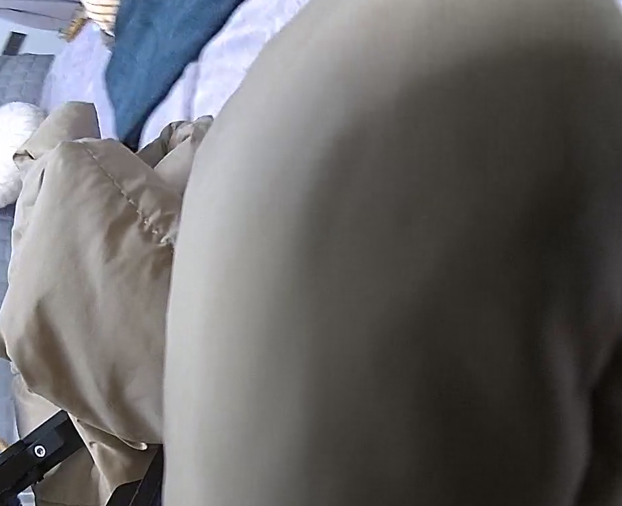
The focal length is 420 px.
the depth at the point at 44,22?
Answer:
approximately 64.3 inches
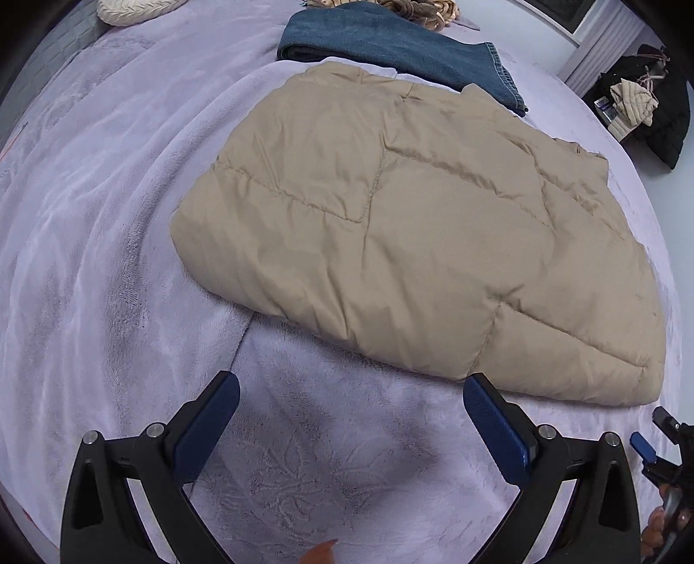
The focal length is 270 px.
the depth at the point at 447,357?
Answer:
approximately 5.2 inches
